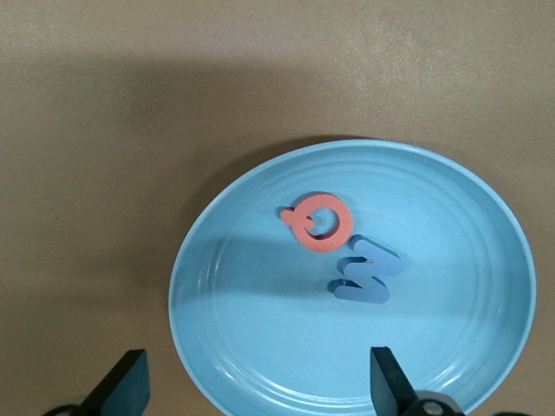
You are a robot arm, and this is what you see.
From the camera, how far is the blue plate near column 264, row 371? Tell me briefly. -> Maybe 236 mm.
How far is pixel column 157, row 140 from me, looking through this camera? Tell me briefly. -> Estimated at 200 mm.
Say the depth of pixel column 400, row 307. Answer in a sentence. -> Its depth is about 220 mm.
How far away does pixel column 30, row 46 sit from the point where this was shot? Answer in a sentence. -> The depth is 188 mm.
